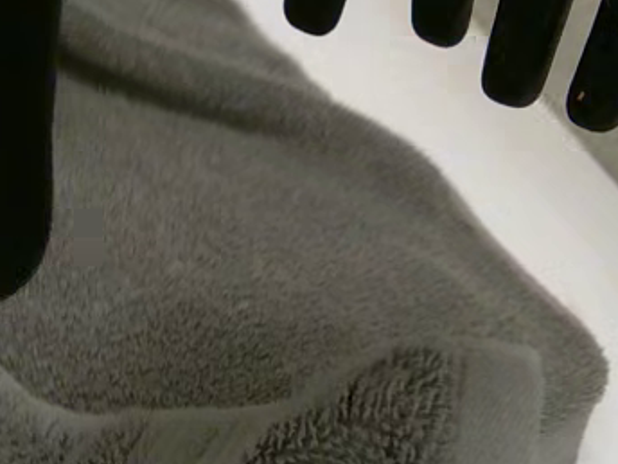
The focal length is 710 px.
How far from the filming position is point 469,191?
0.504 meters

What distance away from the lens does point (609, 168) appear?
692mm

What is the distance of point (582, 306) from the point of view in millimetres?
471

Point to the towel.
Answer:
[297, 400]

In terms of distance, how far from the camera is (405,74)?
0.598 meters

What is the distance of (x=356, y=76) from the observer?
0.546m

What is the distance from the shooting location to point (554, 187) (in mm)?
590
